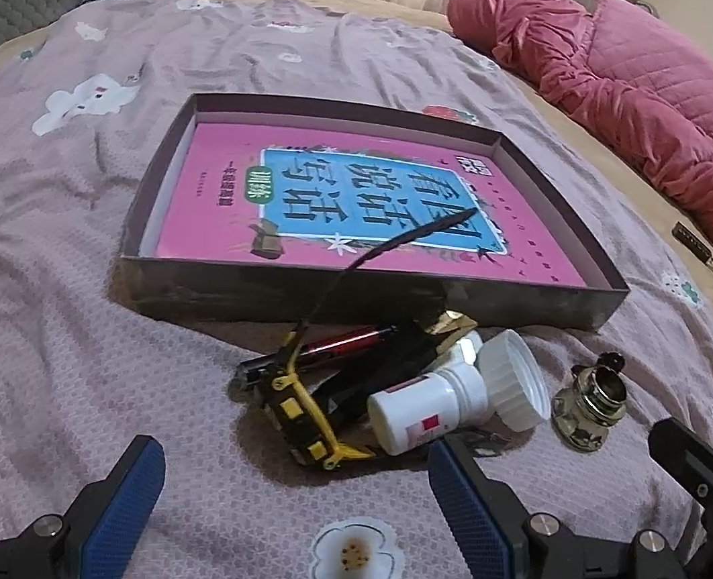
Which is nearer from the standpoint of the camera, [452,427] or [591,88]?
[452,427]

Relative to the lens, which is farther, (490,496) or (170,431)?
(170,431)

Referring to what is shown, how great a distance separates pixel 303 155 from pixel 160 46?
1.289 feet

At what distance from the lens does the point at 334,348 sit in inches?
7.27

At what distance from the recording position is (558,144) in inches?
20.50

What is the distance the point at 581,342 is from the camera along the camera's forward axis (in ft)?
0.816

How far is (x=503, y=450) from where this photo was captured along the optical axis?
0.182 metres

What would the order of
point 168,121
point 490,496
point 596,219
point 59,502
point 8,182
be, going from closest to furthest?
1. point 490,496
2. point 59,502
3. point 8,182
4. point 168,121
5. point 596,219

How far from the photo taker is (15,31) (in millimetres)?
588

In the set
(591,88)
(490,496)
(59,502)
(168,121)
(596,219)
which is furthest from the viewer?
(591,88)

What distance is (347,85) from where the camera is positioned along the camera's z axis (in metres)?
0.474

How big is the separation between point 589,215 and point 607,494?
0.321 metres

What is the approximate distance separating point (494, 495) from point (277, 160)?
0.282m

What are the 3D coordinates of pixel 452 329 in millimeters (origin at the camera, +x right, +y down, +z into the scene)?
(44, 18, 186)

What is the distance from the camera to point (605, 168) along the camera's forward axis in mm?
592

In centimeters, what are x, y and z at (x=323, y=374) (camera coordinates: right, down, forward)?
(-1.5, 3.9, 18.8)

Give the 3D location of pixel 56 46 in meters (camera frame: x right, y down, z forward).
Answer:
(-0.438, -0.398, 0.427)

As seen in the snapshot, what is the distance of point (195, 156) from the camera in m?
0.287

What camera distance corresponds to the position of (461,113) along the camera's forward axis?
512 millimetres

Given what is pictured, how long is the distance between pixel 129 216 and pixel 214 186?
9.1 cm

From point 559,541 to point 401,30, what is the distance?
96.9 centimetres

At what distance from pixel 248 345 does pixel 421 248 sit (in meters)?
0.128
